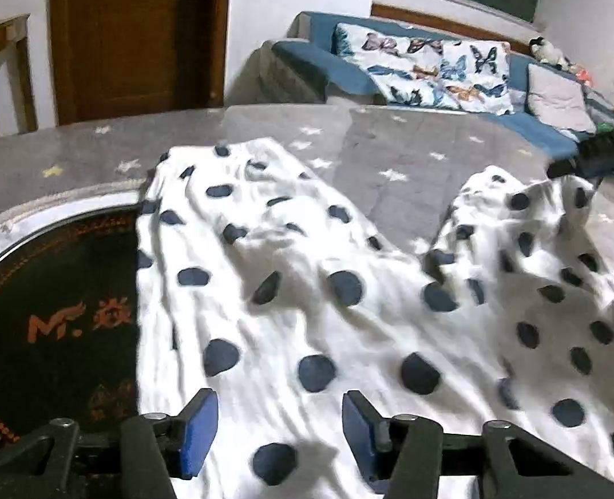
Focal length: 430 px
- Measured from the camera, is the point at [136, 20] farther than the point at [46, 380]? Yes or no?
= yes
- nearer the camera? the point at [590, 52] or the point at [56, 193]
= point at [56, 193]
- If I'm looking through this camera, how far away is the point at [365, 189] in cm?
= 36.3
- From where the camera sits, does the point at [146, 184] lie nearer than the point at [513, 72]? Yes or no?
= yes
